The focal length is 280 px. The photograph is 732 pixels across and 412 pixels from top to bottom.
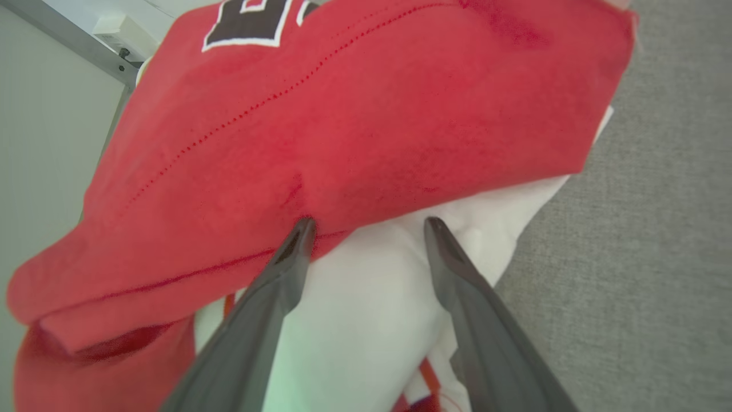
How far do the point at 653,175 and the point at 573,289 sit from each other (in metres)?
0.050

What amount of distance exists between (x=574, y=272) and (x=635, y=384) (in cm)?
3.5

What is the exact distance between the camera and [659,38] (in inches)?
4.34

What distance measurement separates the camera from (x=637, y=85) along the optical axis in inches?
4.10

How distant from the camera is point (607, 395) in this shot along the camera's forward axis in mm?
77

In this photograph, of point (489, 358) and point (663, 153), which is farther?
point (663, 153)

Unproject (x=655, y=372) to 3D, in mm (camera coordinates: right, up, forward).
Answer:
(87, -52, 76)

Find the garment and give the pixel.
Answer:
[372,114]

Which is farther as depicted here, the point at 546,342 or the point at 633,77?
the point at 633,77

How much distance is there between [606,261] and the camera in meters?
0.087

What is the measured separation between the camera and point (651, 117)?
0.099 meters

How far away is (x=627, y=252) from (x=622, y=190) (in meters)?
0.022

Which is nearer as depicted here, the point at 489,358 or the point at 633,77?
the point at 489,358

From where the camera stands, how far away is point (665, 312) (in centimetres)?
7.9

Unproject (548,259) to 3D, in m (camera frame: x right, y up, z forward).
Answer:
(0.062, -0.021, 0.092)

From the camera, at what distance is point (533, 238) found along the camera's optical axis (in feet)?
0.312

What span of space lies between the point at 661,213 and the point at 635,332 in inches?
1.60

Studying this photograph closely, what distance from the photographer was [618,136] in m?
0.099
